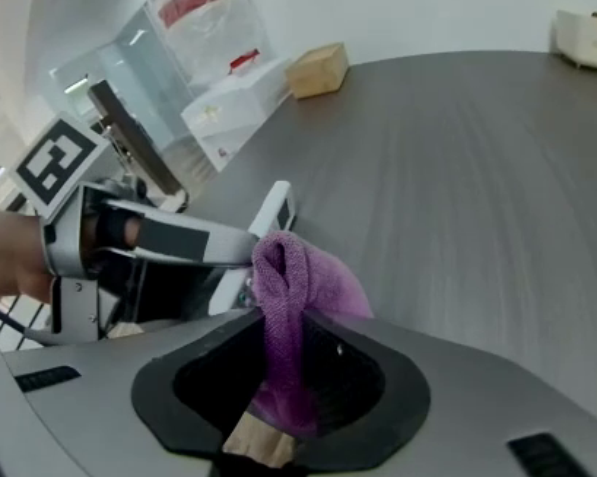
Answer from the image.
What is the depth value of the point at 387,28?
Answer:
0.419 m
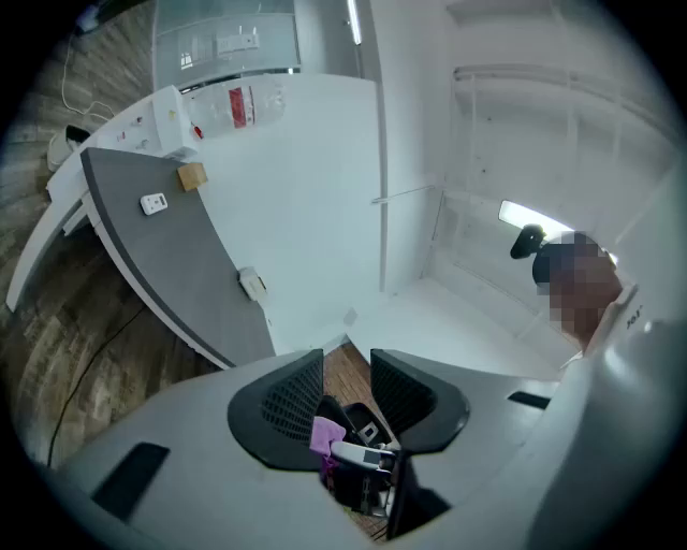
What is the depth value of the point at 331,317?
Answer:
1.856 m
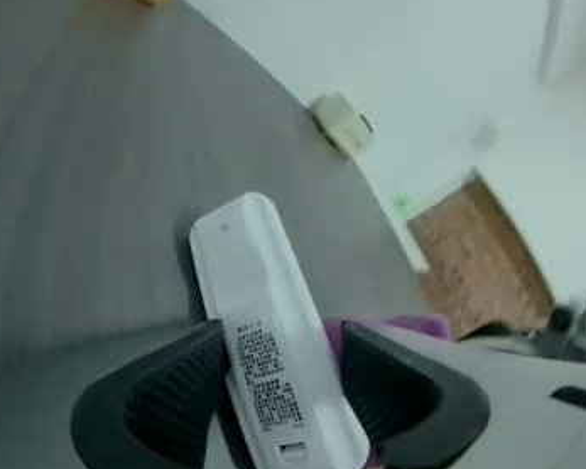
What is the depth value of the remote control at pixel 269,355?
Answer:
0.098 m
